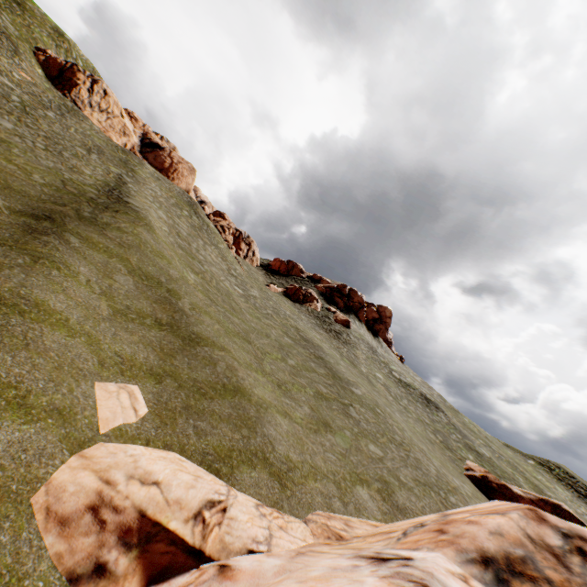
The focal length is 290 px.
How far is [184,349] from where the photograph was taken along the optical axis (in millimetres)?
12789

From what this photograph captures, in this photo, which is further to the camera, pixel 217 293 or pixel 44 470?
pixel 217 293

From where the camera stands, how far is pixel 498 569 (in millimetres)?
4914

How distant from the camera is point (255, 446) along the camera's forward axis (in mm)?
10336

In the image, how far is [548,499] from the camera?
972 inches

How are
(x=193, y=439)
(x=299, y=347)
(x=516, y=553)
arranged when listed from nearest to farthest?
(x=516, y=553), (x=193, y=439), (x=299, y=347)

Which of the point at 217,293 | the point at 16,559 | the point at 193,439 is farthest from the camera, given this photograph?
the point at 217,293

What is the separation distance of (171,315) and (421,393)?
36.9m

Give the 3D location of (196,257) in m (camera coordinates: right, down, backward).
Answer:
(-8.70, -3.26, -26.38)

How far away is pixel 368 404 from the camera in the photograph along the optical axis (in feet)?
73.0

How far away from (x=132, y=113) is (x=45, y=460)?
7887 centimetres

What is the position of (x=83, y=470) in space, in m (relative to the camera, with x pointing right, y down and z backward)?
(-4.36, 3.66, -6.08)

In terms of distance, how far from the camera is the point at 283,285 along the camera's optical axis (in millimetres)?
52688

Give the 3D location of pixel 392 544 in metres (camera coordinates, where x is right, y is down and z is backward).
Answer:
(2.16, 5.50, -6.43)

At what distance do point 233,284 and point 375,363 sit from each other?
22.5 meters

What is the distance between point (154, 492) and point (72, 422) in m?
2.53

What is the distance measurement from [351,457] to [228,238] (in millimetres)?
38210

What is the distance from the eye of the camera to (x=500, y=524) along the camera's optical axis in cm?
586

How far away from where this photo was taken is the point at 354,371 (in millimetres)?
30781

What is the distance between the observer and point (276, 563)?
551 centimetres

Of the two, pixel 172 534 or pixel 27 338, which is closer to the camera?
pixel 172 534

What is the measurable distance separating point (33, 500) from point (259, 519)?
184 inches

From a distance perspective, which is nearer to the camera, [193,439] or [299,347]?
[193,439]
